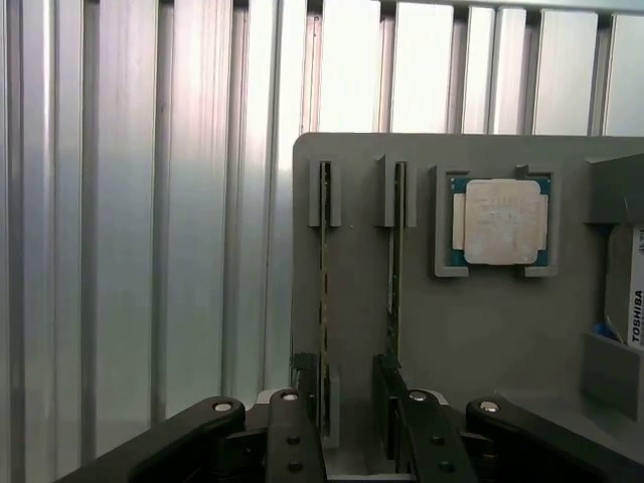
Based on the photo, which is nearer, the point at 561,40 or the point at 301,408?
the point at 301,408

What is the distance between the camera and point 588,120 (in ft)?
0.72

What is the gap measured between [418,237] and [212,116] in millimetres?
129

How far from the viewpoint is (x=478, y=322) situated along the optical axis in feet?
0.71

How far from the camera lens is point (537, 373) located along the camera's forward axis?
0.22 metres

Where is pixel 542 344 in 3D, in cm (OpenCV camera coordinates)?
(12.3, 5.4, 21.8)

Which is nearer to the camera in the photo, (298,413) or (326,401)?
(298,413)

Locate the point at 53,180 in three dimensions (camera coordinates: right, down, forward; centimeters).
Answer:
(-14.7, -3.6, 21.6)

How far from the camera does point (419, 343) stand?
21.5 cm

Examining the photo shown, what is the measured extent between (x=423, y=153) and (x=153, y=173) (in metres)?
0.15

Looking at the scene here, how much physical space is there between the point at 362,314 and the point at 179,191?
121mm

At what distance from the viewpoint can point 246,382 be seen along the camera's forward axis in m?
0.23

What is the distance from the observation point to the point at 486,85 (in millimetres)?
218

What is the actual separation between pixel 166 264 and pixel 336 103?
0.13 m

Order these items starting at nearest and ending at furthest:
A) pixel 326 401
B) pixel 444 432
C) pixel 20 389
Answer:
pixel 444 432 < pixel 326 401 < pixel 20 389

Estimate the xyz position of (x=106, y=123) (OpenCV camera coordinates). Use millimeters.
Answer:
(-118, -68, 215)

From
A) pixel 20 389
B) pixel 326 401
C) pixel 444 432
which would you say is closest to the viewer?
pixel 444 432

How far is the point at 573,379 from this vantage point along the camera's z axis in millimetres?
220

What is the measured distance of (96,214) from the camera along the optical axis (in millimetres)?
218

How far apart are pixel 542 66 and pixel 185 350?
255 millimetres

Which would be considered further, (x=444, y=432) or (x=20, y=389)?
(x=20, y=389)

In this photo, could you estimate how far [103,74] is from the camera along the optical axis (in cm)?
21.4

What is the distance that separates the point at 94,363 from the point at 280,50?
0.20 meters
